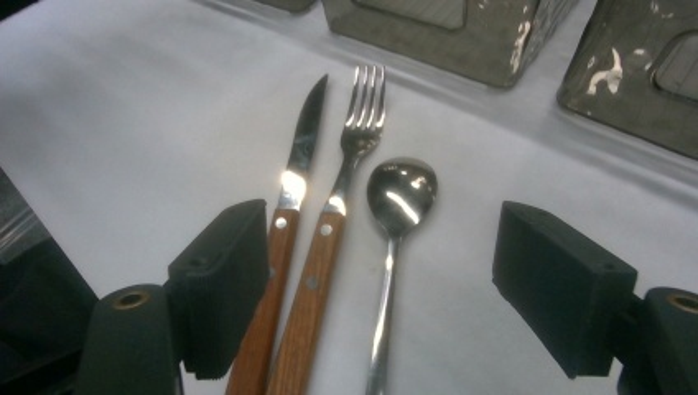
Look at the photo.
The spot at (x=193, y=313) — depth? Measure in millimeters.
Depth: 67 millimeters.
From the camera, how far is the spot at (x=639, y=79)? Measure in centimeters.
About 16.4 centimeters.
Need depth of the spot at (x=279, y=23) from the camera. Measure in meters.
Somewhere near 0.300 meters.
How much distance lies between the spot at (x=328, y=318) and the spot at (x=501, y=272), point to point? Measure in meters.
I get 0.092 meters.
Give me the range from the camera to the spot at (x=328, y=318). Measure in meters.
Looks like 0.168 meters.
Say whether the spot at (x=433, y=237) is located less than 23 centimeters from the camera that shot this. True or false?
true
